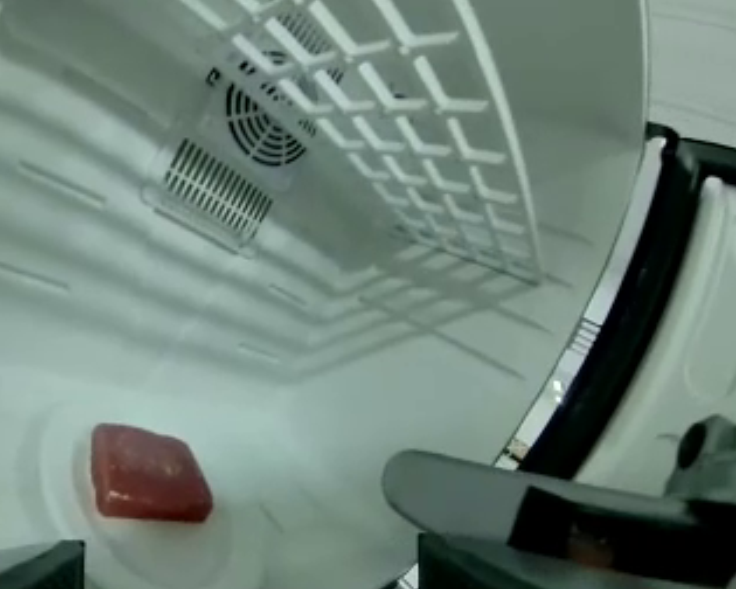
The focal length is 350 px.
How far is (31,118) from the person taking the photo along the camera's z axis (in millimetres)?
126

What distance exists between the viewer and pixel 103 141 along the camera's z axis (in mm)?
161

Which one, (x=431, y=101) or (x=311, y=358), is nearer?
(x=431, y=101)

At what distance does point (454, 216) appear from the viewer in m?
0.264

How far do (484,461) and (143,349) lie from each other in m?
0.269

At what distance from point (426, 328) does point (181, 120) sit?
246 mm

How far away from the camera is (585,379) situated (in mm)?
248

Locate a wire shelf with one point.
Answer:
(307, 71)

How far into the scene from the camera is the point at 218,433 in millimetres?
273

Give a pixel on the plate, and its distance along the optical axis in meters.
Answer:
[192, 569], 0.123 meters

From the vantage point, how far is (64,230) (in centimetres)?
15.5

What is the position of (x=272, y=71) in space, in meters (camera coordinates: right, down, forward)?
(-0.044, -0.121, 0.177)

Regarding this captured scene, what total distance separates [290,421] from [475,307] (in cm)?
20.6

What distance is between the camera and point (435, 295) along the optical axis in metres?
0.325

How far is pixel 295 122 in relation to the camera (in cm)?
23.6

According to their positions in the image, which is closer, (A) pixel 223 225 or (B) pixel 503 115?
(B) pixel 503 115

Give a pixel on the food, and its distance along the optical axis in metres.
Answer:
(148, 475), 0.145 metres

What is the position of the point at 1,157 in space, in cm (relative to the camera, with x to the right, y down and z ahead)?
(-17.5, -8.3, 11.8)

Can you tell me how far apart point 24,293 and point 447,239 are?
310 millimetres

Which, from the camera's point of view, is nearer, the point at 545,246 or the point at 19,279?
the point at 19,279
